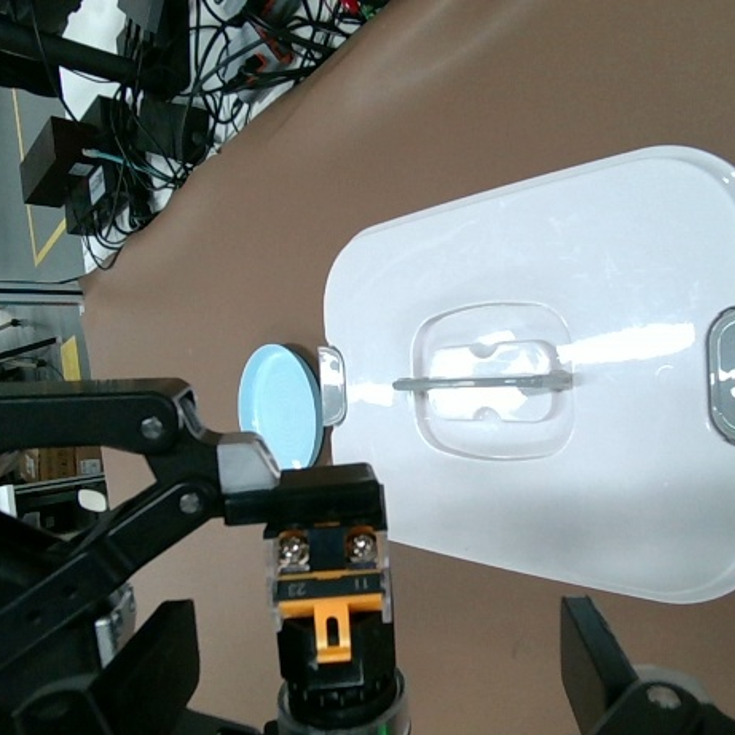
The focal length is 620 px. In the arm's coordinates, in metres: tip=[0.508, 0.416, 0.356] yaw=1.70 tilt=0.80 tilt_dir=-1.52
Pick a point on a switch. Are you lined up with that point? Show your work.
Switch: at (329, 613)
Going straight down, the gripper lands at: (379, 609)
Error right in the picture ≈ 0.014 m (measured parallel to the ground, though from here the point appears left of the landing spot)
Error up in the picture ≈ 0.011 m
Picture right, in the arm's axes = (cos(yaw), sin(yaw)) = (cos(1.70), sin(1.70)) = (-0.129, 0.992)
Picture up, in the arm's axes = (-sin(yaw), cos(yaw)) = (-0.992, -0.129)
Move = error right × picture right + error up × picture up = 0.014 × (-0.129, 0.992) + 0.011 × (-0.992, -0.129) = (-0.013, 0.012) m
New position = tip + move = (0.508, 0.416) + (-0.013, 0.012) = (0.495, 0.428) m
Distance to move = √((-0.013)² + 0.012²) = 0.018 m
Lined up (within 0.02 m)? 0.018 < 0.02, so yes
